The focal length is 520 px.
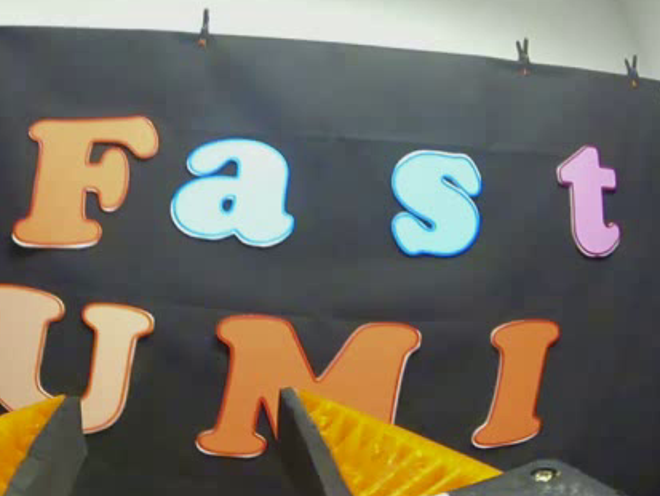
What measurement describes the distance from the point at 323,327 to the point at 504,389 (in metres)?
0.367

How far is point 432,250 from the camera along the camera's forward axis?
933mm

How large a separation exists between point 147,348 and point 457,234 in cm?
59.5

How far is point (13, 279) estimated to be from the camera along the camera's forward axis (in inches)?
31.86

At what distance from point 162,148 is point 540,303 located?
2.543ft

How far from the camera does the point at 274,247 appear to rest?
88.7 centimetres

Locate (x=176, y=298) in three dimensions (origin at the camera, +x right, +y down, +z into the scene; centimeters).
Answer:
(-25.4, 10.3, 84.2)

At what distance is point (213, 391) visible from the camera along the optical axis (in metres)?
0.836

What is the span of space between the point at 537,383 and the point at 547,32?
1687 mm

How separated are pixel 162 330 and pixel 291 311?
222 mm

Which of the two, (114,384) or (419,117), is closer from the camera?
(114,384)

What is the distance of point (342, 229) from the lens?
3.003ft

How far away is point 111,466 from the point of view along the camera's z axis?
0.802 meters

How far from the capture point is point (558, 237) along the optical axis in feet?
3.015

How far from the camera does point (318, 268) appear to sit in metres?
0.892

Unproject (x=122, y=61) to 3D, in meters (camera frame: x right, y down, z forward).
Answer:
(-0.415, -0.427, 0.910)

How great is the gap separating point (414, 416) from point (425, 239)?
360mm

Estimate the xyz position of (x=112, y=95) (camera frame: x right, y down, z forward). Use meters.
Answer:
(-0.423, -0.337, 0.894)

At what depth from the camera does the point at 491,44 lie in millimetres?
1899
